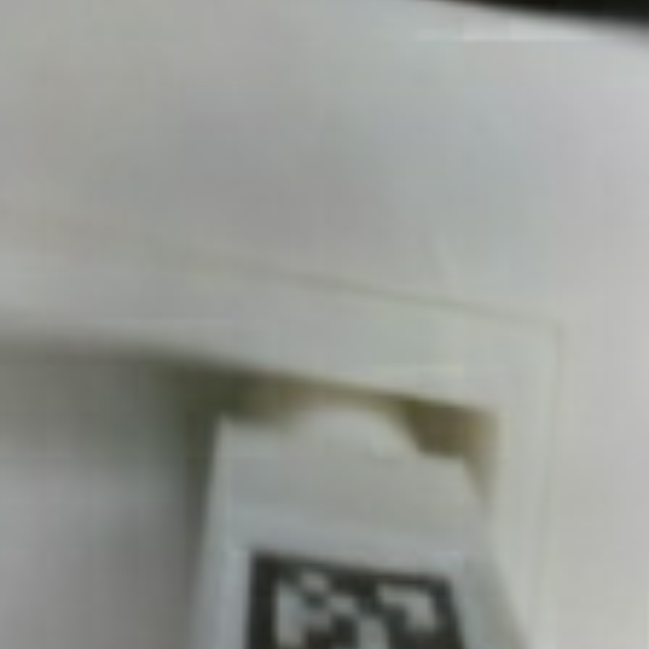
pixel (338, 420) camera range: 11.4 centimeters
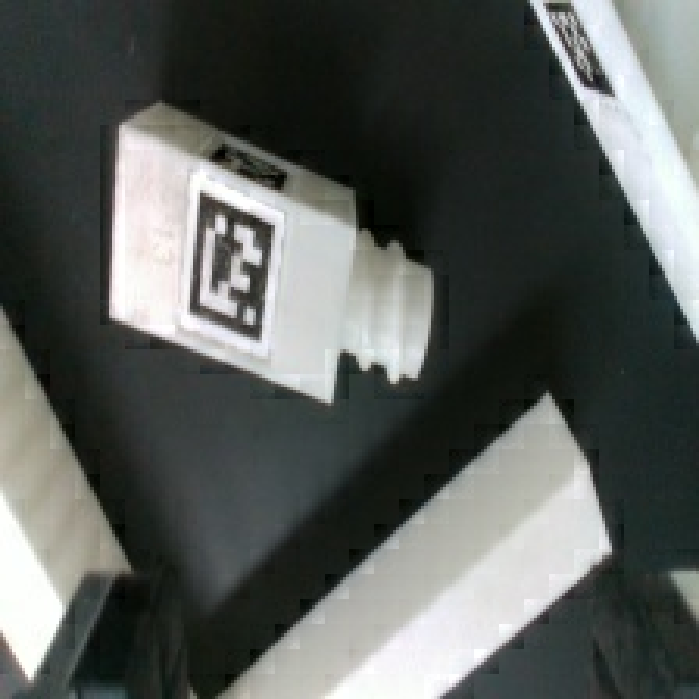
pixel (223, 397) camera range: 17.2 centimeters
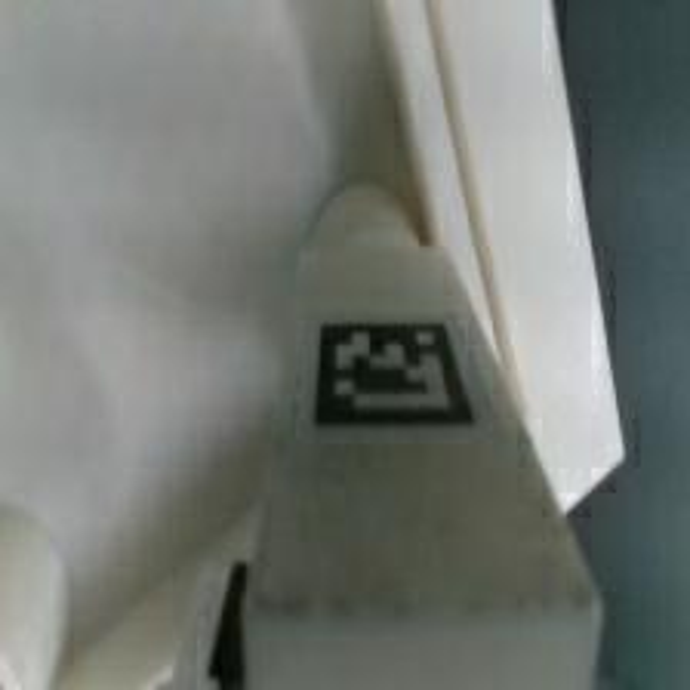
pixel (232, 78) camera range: 11.8 centimeters
